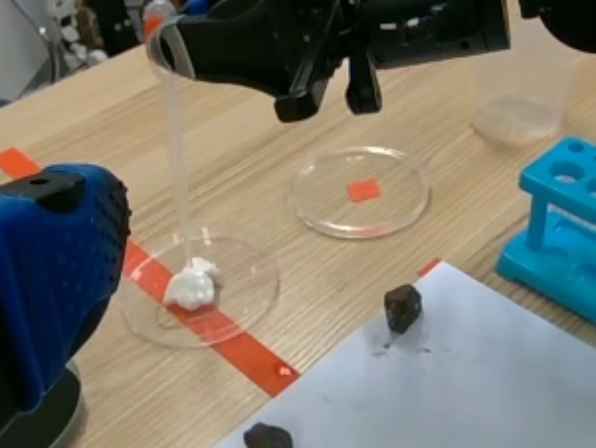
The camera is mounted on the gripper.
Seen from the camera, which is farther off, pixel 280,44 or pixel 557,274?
pixel 557,274
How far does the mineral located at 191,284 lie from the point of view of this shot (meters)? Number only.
0.453
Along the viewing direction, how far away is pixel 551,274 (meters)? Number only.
0.426
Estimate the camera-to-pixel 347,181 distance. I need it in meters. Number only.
0.534
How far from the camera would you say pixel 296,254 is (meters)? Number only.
0.484
